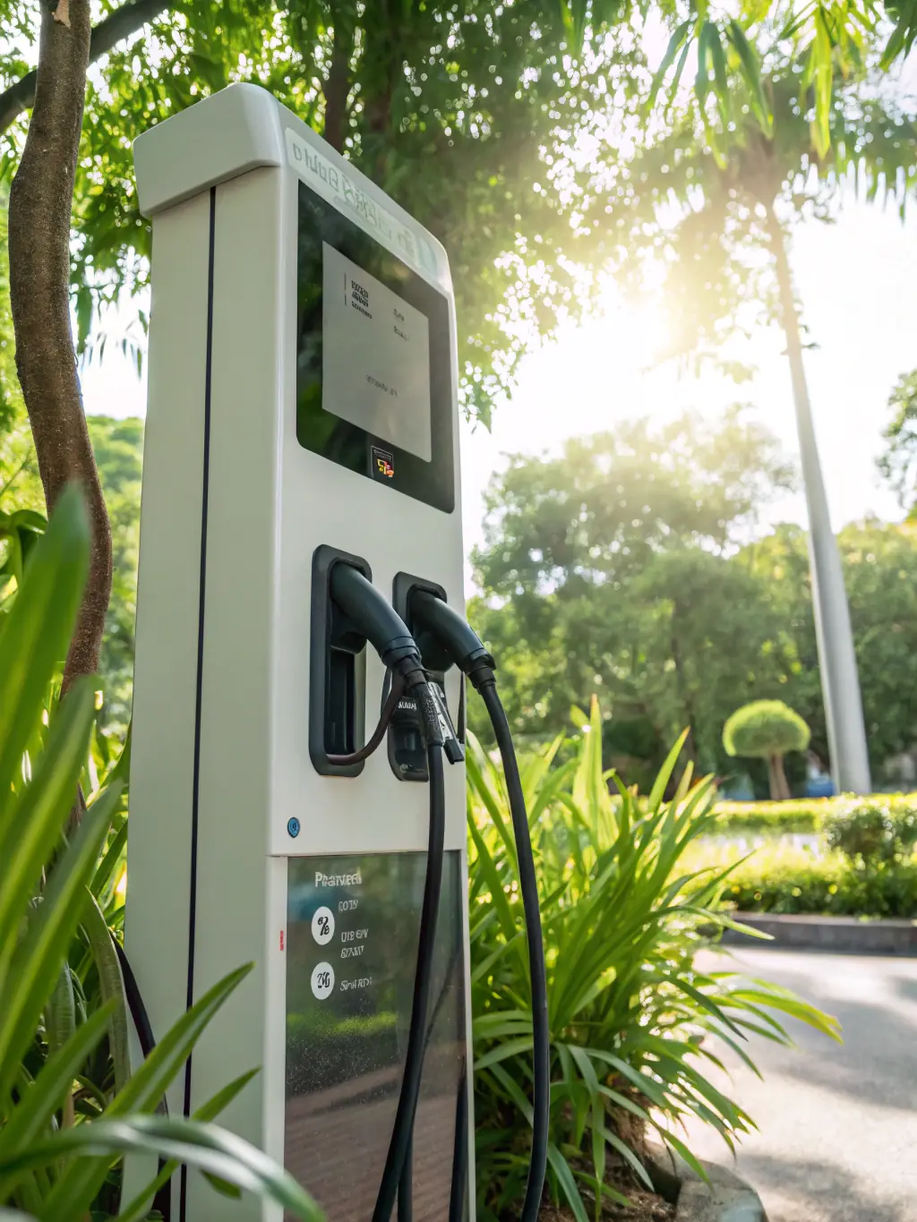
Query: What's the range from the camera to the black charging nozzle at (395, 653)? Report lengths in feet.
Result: Approximately 6.0 feet.
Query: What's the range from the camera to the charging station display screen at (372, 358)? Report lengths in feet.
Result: Approximately 6.9 feet.
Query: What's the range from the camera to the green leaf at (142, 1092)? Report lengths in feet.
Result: Approximately 4.7 feet.
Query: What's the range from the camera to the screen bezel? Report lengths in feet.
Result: Approximately 6.4 feet.
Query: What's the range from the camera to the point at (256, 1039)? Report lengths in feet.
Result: Approximately 5.6 feet.
